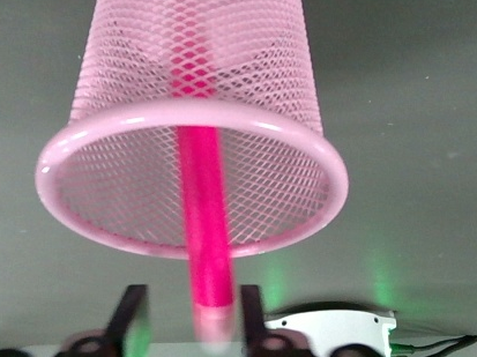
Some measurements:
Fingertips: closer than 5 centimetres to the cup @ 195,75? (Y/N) N
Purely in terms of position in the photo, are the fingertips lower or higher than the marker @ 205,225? lower
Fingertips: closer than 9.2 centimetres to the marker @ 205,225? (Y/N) Y
